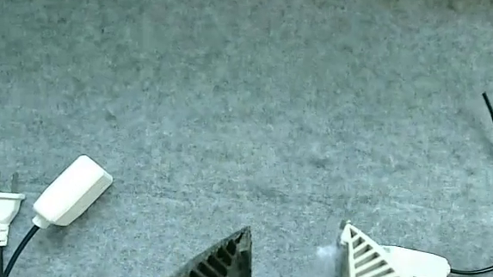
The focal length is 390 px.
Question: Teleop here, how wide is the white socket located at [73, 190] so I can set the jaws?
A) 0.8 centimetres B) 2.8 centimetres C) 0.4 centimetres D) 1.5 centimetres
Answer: B) 2.8 centimetres

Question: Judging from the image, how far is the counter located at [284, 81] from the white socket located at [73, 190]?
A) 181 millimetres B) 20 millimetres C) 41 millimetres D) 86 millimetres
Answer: A) 181 millimetres

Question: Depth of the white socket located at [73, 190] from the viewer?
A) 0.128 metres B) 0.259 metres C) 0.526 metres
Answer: B) 0.259 metres

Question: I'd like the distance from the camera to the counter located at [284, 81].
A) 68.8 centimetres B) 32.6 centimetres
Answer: B) 32.6 centimetres

